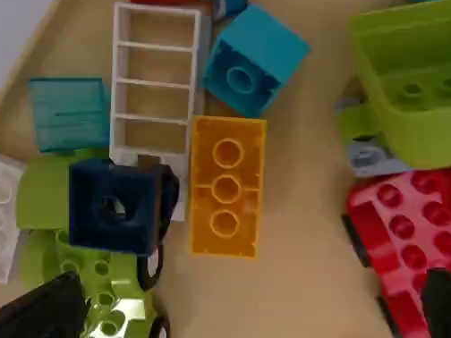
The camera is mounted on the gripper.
(1) What's the straight-line gap from fingertip to the orange-yellow brick at 226,230 (cm)?
Solution: approximately 6.7 centimeters
(2) How far left/right must the TCP travel to sit in line with the teal brick at 267,43 (cm)?
Solution: 0.5 centimeters to the right
(3) gripper to the dark blue block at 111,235: go left or go right?
Solution: left
(4) In the wrist camera, up or down from the end effector centerline, how far is the teal brick at 267,43 (cm)?
Solution: 5.3 centimeters up
